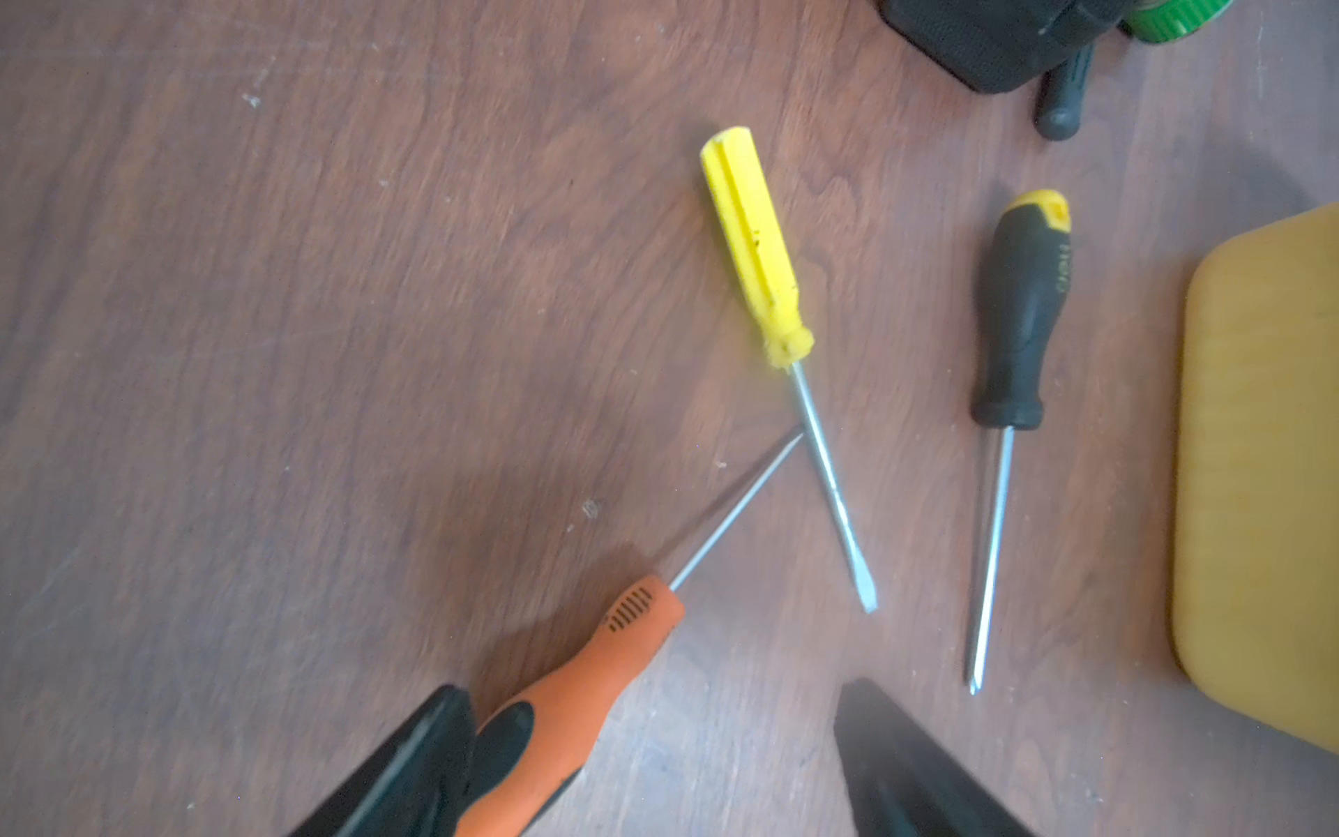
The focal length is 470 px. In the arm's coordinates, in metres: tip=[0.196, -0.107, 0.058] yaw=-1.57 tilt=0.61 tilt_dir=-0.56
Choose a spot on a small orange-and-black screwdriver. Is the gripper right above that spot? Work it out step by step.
Small orange-and-black screwdriver: pixel (579, 695)
Spot straight below the gripper: (615, 628)
Error right in the picture: about -0.011 m
Error up in the picture: about -0.014 m
Picture right, in the arm's axes = (cos(yaw), sin(yaw)) = (cos(-1.57), sin(-1.57)) = (0.001, -1.000)
Picture up, in the arm's axes = (-sin(yaw), cos(yaw)) = (1.000, 0.001)
Move = error right * picture right + error up * picture up = -0.011 * (0.001, -1.000) + (-0.014) * (1.000, 0.001) = (-0.014, 0.011) m
New position = tip + move = (0.196, -0.107) + (-0.014, 0.011) = (0.182, -0.096) m
Distance to move = sqrt((-0.014)^2 + 0.011^2) = 0.018 m
Lined up (within 0.02 m)? 0.018 < 0.02, so yes
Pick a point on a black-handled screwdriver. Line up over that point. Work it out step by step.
Black-handled screwdriver: pixel (1021, 312)
Spot straight below the gripper: (615, 628)
Error right in the picture: about 0.160 m
Error up in the picture: about 0.094 m
Picture right, in the arm's axes = (cos(yaw), sin(yaw)) = (cos(-1.57), sin(-1.57)) = (0.001, -1.000)
Picture up, in the arm's axes = (-sin(yaw), cos(yaw)) = (1.000, 0.001)
Move = error right * picture right + error up * picture up = 0.160 * (0.001, -1.000) + 0.094 * (1.000, 0.001) = (0.094, -0.160) m
New position = tip + move = (0.196, -0.107) + (0.094, -0.160) = (0.290, -0.267) m
Distance to move = sqrt(0.094^2 + (-0.160)^2) = 0.186 m
Lined up before moving (within 0.02 m)? 0.186 >= 0.02, so no
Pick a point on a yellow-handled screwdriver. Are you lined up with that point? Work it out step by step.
Yellow-handled screwdriver: pixel (757, 243)
Spot straight below the gripper: (615, 628)
Error right in the picture: about 0.044 m
Error up in the picture: about 0.105 m
Picture right, in the arm's axes = (cos(yaw), sin(yaw)) = (cos(-1.57), sin(-1.57)) = (0.001, -1.000)
Picture up, in the arm's axes = (-sin(yaw), cos(yaw)) = (1.000, 0.001)
Move = error right * picture right + error up * picture up = 0.044 * (0.001, -1.000) + 0.105 * (1.000, 0.001) = (0.105, -0.044) m
New position = tip + move = (0.196, -0.107) + (0.105, -0.044) = (0.301, -0.151) m
Distance to move = sqrt(0.105^2 + (-0.044)^2) = 0.114 m
Lined up (within 0.02 m)? 0.114 >= 0.02, so no
